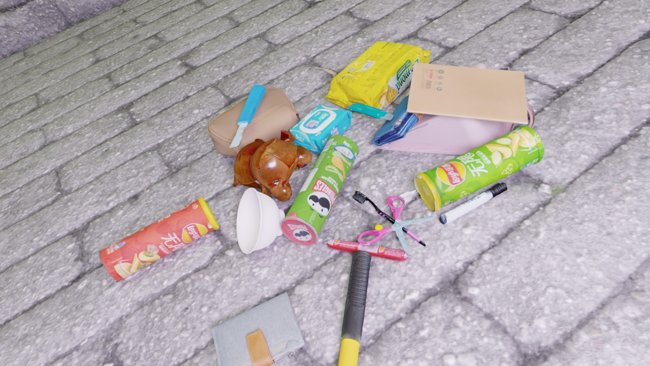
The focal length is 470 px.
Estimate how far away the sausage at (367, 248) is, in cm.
77.6
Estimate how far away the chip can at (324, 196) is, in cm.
88.1
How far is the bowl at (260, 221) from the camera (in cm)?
84.7
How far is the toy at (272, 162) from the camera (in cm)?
91.9
